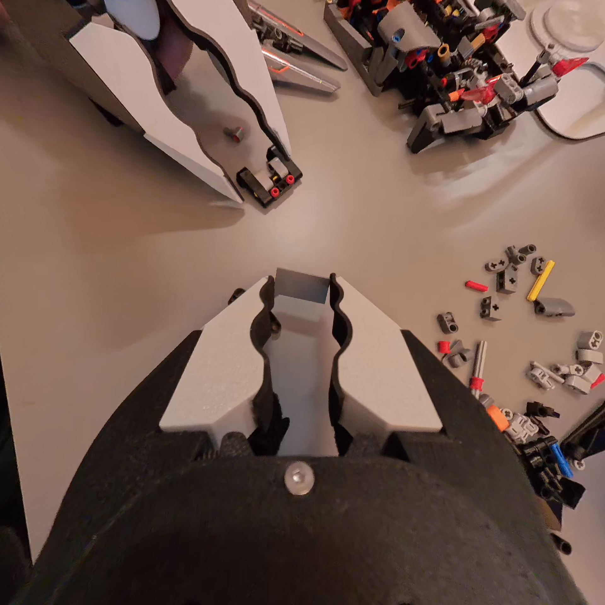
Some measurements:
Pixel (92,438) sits 0.151 m from the camera.
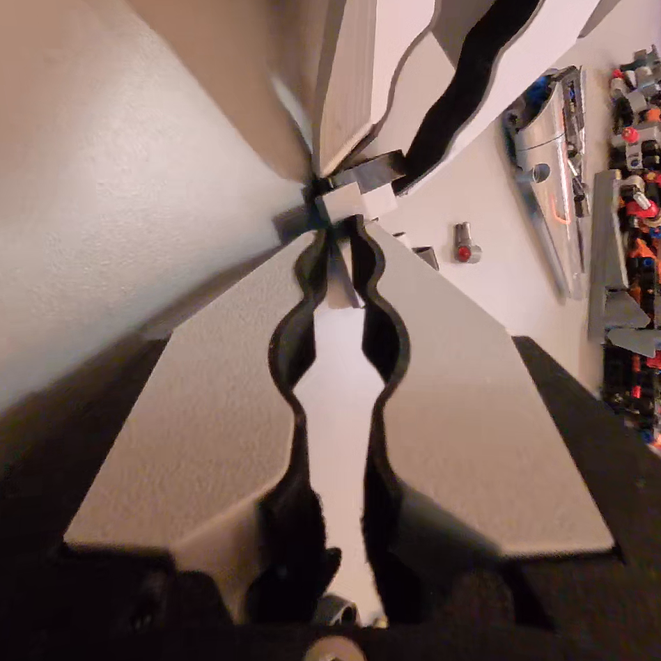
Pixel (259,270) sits 0.112 m from the camera.
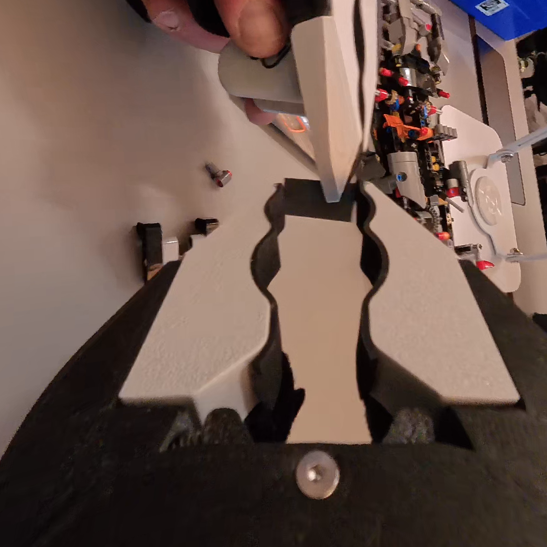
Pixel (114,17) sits 0.197 m from the camera.
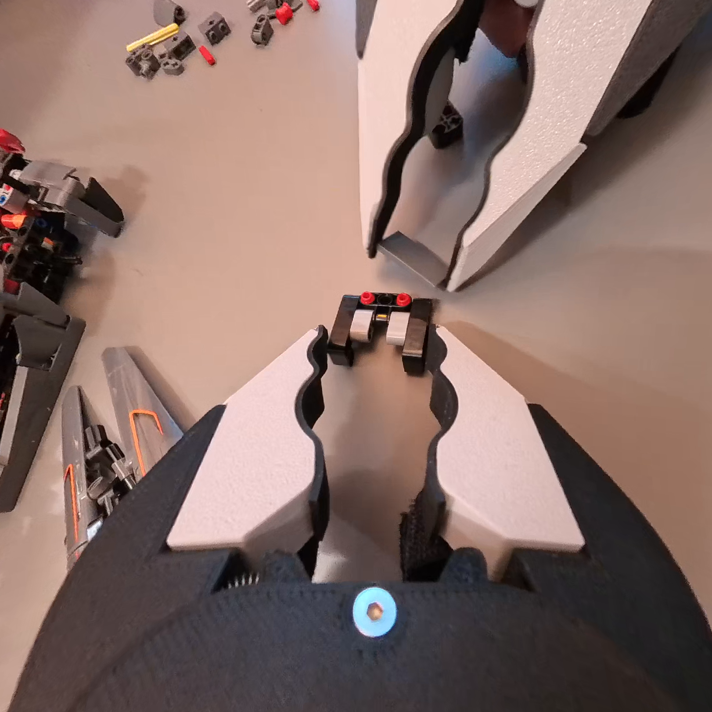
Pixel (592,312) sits 0.137 m from the camera.
